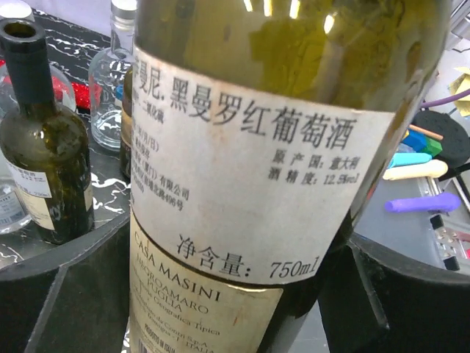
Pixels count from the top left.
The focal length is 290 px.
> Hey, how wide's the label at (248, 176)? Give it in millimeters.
58 mm or so.
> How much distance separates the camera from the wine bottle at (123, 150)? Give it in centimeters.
Roughly 44.4 cm from the viewpoint.
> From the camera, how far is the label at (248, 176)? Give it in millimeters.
I'd estimate 61 mm.
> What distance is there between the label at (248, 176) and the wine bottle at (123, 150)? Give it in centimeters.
Straight line: 42.1 cm.
